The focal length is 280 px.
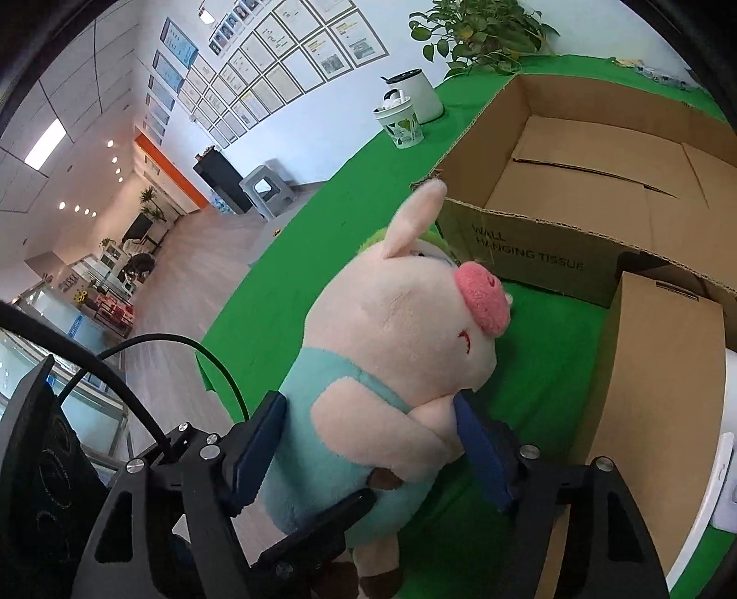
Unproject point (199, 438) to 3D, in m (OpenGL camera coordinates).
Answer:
(-0.094, -0.065, -0.125)

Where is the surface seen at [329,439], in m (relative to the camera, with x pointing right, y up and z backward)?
(-0.015, -0.044, -0.097)

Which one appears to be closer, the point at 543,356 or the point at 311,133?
the point at 543,356

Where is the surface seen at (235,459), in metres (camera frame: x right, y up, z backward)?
(-0.041, -0.042, -0.071)

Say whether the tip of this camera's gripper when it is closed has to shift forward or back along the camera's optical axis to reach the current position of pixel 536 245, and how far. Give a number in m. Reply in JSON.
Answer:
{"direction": "forward", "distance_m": 0.025}

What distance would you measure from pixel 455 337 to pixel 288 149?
104.37 inches

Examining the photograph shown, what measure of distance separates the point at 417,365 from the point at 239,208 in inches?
147.95

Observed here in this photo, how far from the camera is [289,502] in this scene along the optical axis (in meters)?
0.10

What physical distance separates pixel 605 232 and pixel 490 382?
0.17 metres

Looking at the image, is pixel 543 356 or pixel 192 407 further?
pixel 192 407

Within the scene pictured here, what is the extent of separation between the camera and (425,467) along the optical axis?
103 millimetres

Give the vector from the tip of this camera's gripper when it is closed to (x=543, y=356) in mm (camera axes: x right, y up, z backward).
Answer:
(117, 12, -37)

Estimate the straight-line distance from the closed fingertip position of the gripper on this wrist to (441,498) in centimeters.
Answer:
8.9

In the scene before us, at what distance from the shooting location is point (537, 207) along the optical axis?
217 millimetres

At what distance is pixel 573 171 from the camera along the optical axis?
8.50 inches

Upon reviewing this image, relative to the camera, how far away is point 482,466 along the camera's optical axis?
0.262 feet

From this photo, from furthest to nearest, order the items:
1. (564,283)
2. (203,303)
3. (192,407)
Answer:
(203,303), (192,407), (564,283)

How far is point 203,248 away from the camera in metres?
3.25

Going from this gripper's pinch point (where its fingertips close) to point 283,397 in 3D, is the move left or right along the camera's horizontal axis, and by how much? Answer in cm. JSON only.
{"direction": "left", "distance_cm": 3.7}

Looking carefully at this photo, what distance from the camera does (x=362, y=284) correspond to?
0.11 m

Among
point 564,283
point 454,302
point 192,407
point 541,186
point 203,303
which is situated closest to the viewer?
point 454,302

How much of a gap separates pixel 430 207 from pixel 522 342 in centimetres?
12.2

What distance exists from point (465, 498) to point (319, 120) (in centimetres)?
220.4

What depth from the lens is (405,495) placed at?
105 mm

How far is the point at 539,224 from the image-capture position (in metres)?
0.14

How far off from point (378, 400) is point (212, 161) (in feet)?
12.45

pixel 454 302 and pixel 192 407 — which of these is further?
pixel 192 407
